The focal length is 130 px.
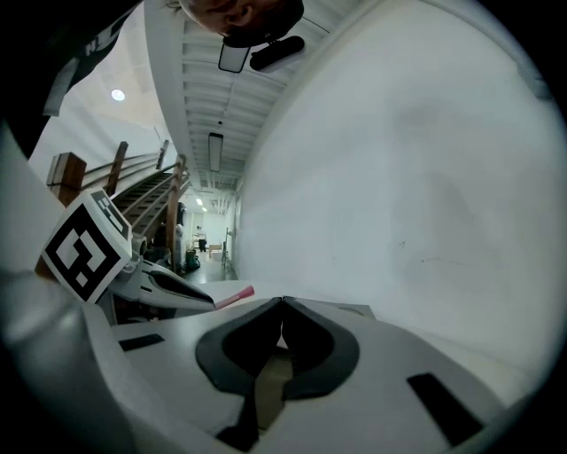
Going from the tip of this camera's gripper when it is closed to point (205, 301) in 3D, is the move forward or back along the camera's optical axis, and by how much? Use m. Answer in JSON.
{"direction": "forward", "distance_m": 0.036}

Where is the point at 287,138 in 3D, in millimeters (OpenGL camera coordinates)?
(31, 718, -945)

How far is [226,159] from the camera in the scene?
2.551 m

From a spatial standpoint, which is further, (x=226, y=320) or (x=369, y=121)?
(x=369, y=121)

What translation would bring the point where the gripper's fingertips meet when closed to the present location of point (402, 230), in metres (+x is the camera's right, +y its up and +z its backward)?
(0.313, 0.048, -0.170)

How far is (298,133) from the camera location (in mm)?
800

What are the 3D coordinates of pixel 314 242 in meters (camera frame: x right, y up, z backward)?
(0.142, -0.062, -0.596)

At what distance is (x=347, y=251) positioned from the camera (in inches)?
17.11

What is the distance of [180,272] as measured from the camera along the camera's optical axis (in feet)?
6.774

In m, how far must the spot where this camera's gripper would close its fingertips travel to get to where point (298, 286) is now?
0.634

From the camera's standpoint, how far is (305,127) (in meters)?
0.726

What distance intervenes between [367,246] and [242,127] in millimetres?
2406

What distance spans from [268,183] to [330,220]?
856 millimetres

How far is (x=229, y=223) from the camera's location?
3.131 m

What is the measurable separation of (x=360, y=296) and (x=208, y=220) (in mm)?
3446

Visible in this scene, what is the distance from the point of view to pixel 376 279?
326 millimetres

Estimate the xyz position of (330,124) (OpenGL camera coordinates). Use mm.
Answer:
(225, 496, -520)

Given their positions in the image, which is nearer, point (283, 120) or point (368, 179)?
point (368, 179)

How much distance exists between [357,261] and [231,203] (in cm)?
315.1

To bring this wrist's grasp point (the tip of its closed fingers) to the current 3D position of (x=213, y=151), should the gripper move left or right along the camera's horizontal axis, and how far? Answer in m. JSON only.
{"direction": "left", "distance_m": 1.184}

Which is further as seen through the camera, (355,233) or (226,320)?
(355,233)

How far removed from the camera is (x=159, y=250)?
1.436 m

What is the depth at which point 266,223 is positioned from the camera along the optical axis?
1171mm

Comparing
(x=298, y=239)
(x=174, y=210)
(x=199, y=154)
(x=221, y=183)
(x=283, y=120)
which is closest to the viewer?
(x=298, y=239)

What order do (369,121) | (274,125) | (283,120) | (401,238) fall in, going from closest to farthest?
(401,238) < (369,121) < (283,120) < (274,125)

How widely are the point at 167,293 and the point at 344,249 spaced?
483mm

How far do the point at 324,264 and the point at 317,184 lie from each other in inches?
14.36
